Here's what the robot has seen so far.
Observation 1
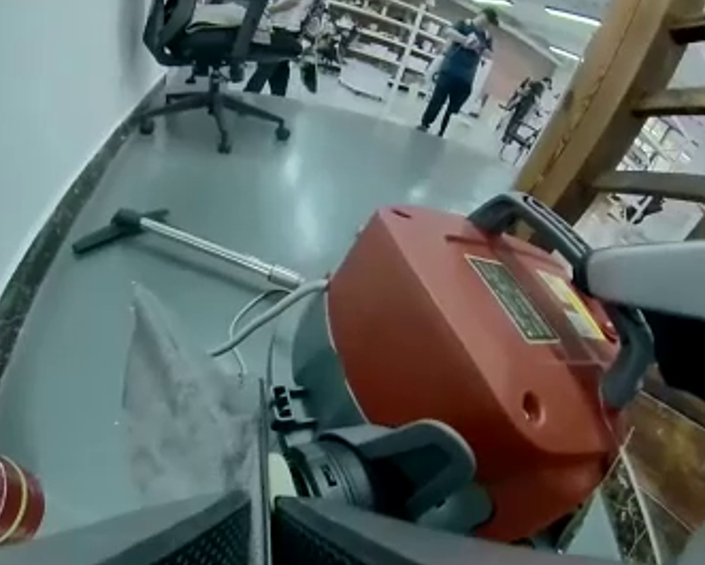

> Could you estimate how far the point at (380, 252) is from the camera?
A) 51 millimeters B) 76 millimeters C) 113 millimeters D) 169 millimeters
D
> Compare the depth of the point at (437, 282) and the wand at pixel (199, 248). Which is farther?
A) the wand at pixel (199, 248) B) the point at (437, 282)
A
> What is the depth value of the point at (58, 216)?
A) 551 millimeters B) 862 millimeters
A
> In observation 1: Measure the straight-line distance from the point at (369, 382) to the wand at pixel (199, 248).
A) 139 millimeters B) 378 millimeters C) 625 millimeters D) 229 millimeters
C
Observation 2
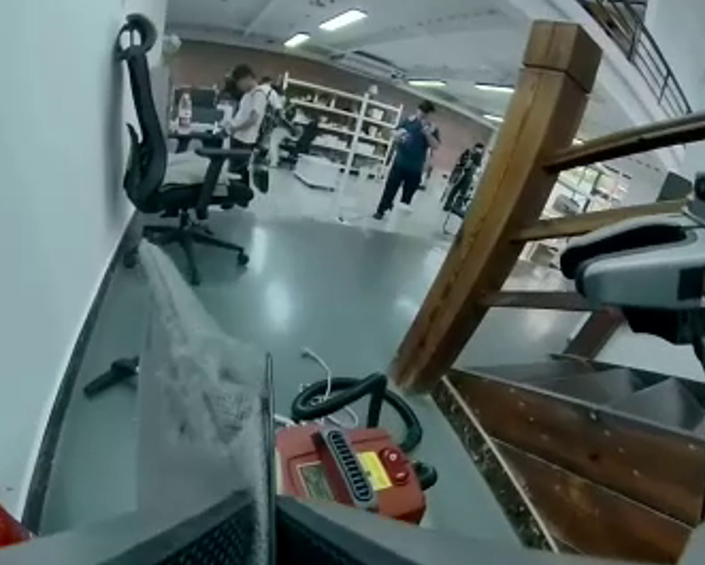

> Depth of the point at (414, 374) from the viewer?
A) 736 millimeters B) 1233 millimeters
B
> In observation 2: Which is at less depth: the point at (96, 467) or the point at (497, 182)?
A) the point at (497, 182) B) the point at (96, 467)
B
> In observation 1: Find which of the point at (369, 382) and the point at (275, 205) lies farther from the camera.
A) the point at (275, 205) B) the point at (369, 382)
A
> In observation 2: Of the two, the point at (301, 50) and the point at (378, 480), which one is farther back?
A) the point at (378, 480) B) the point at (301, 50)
B
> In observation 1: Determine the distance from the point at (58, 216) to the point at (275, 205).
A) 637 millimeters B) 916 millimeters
A
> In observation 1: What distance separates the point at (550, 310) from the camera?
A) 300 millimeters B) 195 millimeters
B
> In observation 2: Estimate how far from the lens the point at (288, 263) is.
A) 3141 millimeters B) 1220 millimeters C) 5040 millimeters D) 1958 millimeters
D
